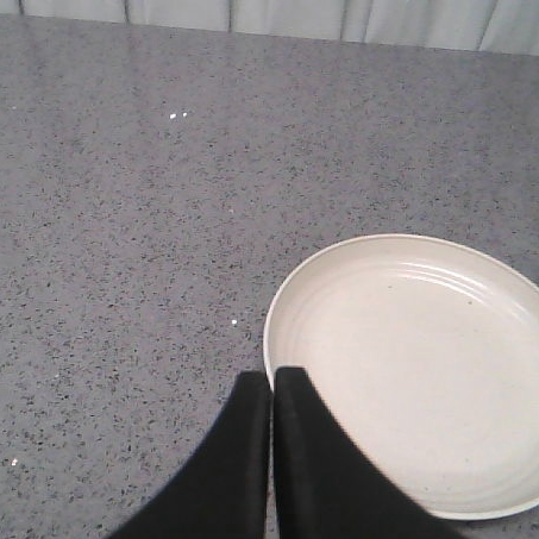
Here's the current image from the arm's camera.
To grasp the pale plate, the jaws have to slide right.
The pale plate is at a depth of 367 mm.
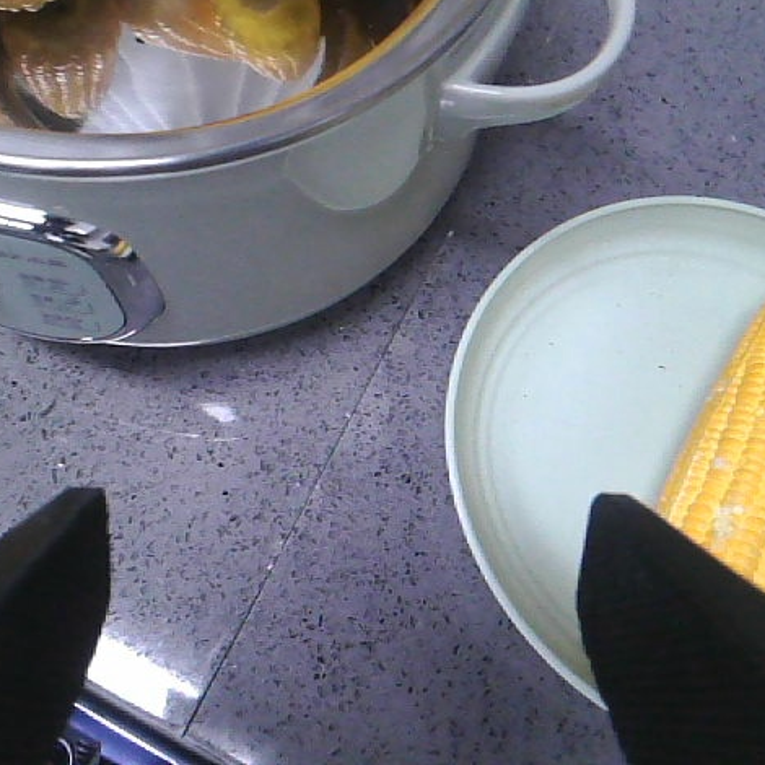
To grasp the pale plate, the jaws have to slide right.
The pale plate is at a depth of 320 mm.
